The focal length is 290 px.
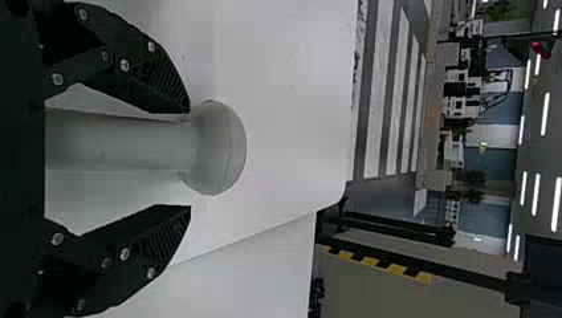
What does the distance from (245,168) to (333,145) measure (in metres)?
0.224

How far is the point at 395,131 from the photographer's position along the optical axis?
160.83 inches

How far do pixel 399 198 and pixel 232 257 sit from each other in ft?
15.795

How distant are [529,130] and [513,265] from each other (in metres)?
11.059

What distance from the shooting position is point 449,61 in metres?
5.942

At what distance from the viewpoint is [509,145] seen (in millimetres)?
12356

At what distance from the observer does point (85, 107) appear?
0.181m

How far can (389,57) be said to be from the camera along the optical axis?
3.485 metres

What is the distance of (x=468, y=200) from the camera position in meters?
12.849

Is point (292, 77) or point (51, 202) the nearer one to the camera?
point (51, 202)

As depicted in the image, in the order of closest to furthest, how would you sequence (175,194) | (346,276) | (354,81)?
(175,194)
(346,276)
(354,81)

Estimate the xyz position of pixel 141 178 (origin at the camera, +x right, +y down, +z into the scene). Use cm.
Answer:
(-10.7, 1.5, 21.3)

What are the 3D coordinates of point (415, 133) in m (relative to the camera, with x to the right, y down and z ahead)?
(2.472, -0.469, 5.459)

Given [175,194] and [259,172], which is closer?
[175,194]

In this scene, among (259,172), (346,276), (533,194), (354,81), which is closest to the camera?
(259,172)

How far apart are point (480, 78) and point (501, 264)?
26.610 ft

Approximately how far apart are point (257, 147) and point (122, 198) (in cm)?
15.4

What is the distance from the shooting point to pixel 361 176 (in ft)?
9.807

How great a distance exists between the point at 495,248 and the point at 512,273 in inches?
555.35

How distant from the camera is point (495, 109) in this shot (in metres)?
12.789

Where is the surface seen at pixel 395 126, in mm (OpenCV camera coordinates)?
(1555, -442, 4058)

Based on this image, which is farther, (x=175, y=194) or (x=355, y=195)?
(x=355, y=195)

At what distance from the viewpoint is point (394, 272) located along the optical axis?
6.622ft
